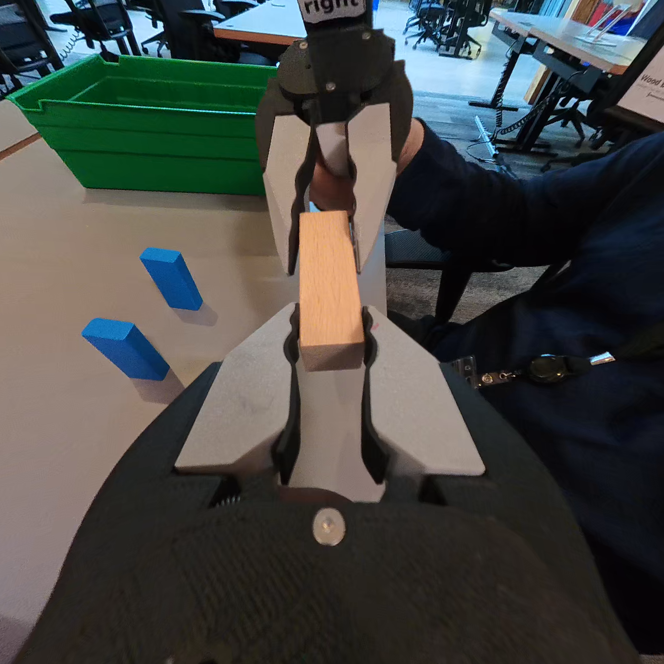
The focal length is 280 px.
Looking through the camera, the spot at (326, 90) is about 16.9 centimetres away.
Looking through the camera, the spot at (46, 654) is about 4.0 centimetres away.
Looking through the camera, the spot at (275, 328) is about 11.1 centimetres away.
